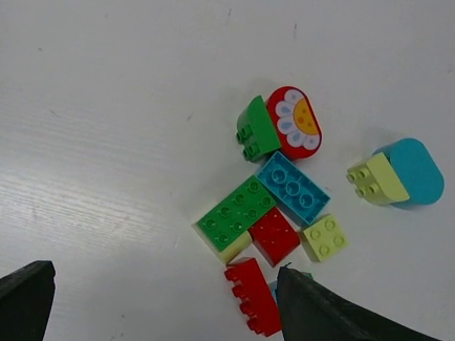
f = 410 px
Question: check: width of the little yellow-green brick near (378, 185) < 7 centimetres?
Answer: Yes

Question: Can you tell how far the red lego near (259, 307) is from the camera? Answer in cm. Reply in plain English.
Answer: It's roughly 33.7 centimetres from the lens.

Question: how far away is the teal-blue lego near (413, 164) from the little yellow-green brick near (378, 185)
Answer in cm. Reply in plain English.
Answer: Around 3.9 centimetres.

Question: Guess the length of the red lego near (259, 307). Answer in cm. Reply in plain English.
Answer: close to 6.6 centimetres

